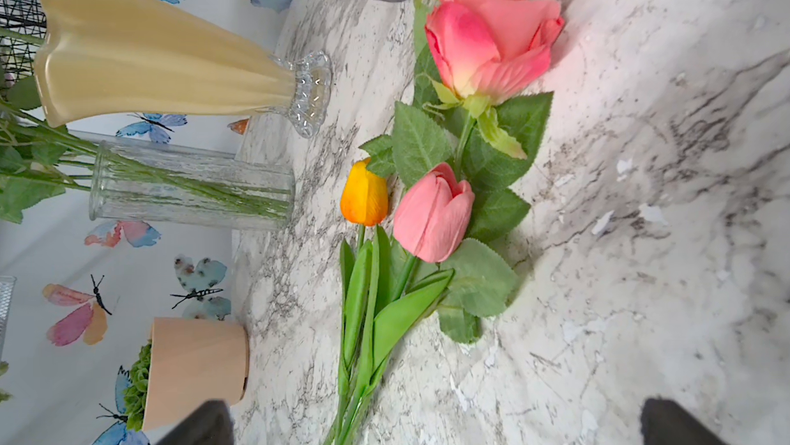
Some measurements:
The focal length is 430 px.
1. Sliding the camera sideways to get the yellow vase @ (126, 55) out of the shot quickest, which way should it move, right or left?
right
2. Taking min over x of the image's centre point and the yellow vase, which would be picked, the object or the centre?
the object
